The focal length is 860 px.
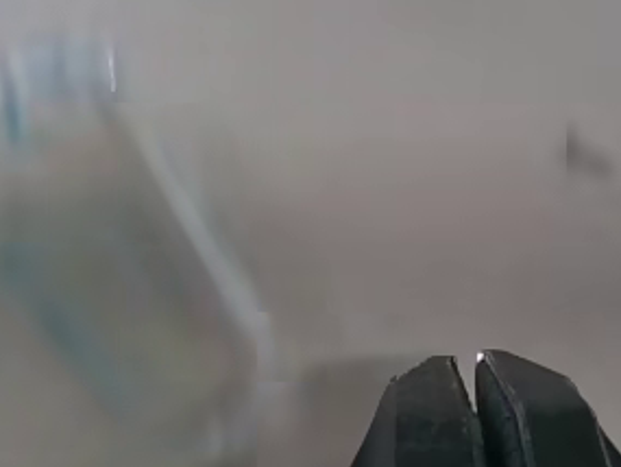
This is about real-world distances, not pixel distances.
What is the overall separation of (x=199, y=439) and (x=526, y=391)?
47 millimetres

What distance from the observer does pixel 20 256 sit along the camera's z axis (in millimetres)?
119

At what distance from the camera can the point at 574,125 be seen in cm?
12.8

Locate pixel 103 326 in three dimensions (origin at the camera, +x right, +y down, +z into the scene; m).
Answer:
(-0.027, 0.012, 0.114)

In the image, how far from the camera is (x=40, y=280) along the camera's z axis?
0.384 ft

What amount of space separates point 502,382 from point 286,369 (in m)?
0.038

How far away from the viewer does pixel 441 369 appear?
3.89 inches

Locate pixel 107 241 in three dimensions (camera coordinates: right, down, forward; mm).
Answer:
(-27, 1, 120)

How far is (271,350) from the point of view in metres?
0.112

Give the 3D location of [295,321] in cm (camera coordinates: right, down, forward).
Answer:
(-0.2, 1.2, 11.3)

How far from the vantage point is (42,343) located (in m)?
0.113

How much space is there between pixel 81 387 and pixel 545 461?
2.58 inches

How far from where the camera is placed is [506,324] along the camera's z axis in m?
0.114

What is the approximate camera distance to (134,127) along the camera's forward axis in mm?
126

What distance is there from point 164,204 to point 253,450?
0.121ft

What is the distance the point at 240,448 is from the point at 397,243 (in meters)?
0.035

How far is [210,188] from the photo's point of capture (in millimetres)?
122
